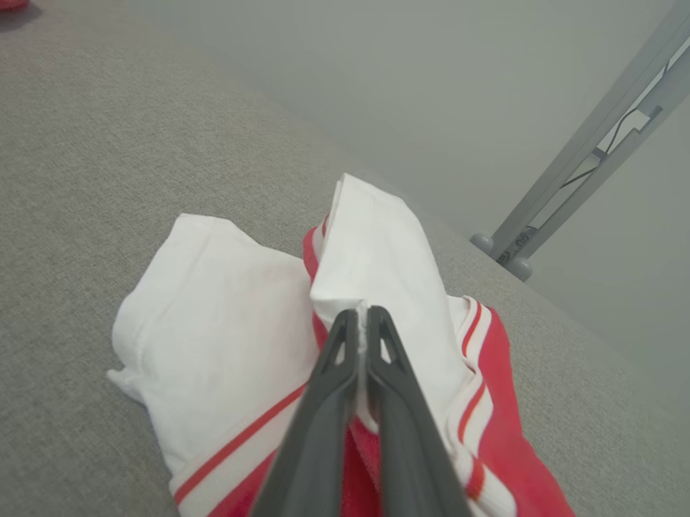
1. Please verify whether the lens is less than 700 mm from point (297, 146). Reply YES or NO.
YES
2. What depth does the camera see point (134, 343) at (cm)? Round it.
From where the picture was taken, point (134, 343) is about 13 cm away.
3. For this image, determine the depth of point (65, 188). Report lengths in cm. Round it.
From where the picture was taken, point (65, 188) is about 19 cm away.
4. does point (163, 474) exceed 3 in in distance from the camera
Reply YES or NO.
YES
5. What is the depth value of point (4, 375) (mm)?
The z-distance from the camera to point (4, 375) is 122 mm.
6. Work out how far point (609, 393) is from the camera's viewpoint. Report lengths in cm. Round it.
The estimated depth of point (609, 393) from the camera is 23 cm.
